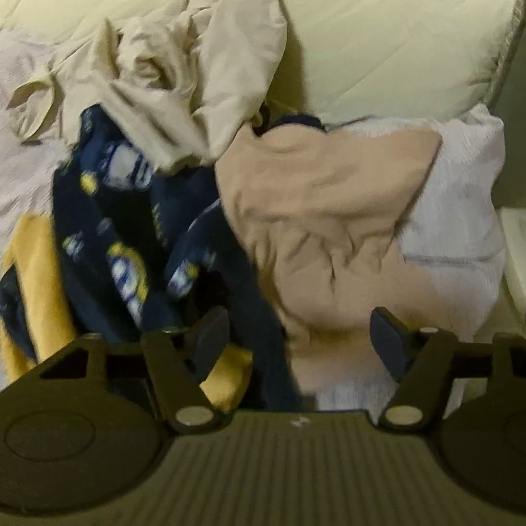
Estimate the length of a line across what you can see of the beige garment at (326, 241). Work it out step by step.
Actual size ≈ 18.1 cm
Edge pixels: (325, 347), (328, 133)
Size in pixels = √((328 − 325)² + (347 − 133)²) = 214 px
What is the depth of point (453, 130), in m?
0.33
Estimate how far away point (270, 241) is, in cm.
26.8
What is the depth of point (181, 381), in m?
0.07
